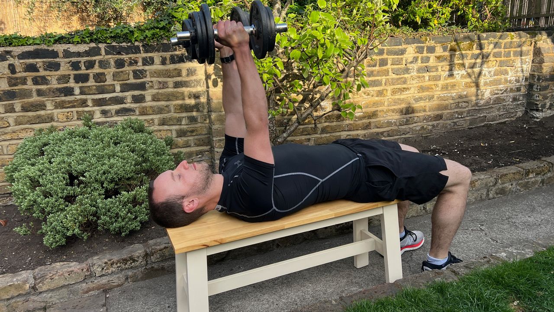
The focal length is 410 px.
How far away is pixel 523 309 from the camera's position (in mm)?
2297

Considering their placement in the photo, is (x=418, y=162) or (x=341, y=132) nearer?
(x=418, y=162)

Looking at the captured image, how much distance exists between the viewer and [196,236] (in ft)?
7.43

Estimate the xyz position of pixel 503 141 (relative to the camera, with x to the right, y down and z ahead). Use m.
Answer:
(2.94, -0.19, 5.28)

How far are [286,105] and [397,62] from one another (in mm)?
1517

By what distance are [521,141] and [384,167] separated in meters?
3.61

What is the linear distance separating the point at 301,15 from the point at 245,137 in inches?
138

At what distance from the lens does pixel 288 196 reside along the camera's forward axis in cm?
237

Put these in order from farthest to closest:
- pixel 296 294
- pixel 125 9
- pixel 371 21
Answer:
pixel 125 9 → pixel 371 21 → pixel 296 294

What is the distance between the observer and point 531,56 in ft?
19.0

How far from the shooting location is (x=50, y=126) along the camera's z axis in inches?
151

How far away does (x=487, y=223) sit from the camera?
3.68 meters

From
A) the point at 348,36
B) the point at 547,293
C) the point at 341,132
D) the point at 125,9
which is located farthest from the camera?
the point at 125,9

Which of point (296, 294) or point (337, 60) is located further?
point (337, 60)

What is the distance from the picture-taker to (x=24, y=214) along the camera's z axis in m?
3.15

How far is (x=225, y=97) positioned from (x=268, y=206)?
3.09ft

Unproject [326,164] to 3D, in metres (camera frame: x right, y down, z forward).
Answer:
(0.31, 0.06, 2.55)

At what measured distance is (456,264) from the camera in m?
2.66

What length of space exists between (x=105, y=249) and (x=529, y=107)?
19.6ft

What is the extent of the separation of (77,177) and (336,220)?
201 cm

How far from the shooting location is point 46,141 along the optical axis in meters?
3.39

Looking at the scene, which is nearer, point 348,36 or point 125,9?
point 348,36

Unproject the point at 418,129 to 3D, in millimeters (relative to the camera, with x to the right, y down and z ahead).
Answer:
(1843, -347, 5293)
